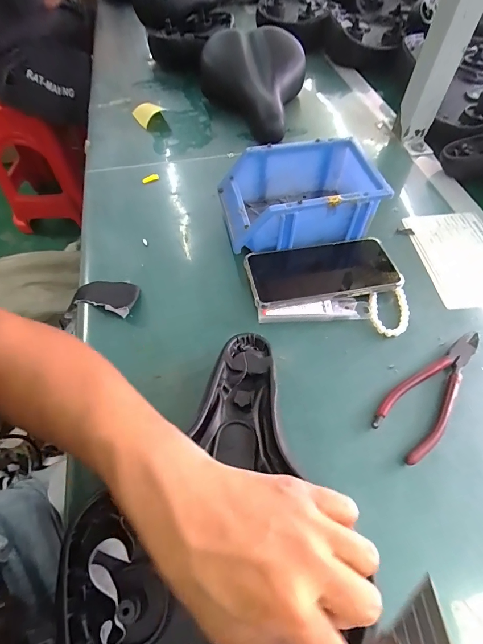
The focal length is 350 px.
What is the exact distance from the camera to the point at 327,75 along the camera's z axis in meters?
0.788

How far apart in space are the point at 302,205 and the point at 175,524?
313 millimetres

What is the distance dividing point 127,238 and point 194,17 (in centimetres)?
70.7

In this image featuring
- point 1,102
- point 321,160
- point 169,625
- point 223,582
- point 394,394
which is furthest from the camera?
point 1,102

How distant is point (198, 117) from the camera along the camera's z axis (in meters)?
0.639

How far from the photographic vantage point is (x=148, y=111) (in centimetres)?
62.7

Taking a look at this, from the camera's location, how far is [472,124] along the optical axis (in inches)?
21.66

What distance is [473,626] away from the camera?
0.244 m

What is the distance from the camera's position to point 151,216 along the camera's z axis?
472 mm

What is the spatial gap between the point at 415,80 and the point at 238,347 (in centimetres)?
50.5

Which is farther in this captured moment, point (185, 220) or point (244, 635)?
point (185, 220)

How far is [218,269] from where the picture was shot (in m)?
0.450

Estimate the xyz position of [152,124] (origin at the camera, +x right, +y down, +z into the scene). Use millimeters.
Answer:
(-166, -366, 639)

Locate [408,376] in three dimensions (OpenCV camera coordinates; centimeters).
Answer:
(16.3, 5.2, 34.1)

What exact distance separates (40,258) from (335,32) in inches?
35.87

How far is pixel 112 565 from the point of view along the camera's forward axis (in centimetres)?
21.3

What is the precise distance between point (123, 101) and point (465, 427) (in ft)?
2.483

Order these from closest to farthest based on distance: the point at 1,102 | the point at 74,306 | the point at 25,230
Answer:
the point at 74,306
the point at 1,102
the point at 25,230

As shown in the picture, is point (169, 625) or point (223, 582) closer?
point (223, 582)

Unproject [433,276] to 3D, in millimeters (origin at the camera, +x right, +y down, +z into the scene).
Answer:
(229, -55, 415)

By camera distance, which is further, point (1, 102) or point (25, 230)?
point (25, 230)

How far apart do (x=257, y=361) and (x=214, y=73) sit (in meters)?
0.615

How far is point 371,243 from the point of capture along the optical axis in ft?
1.417
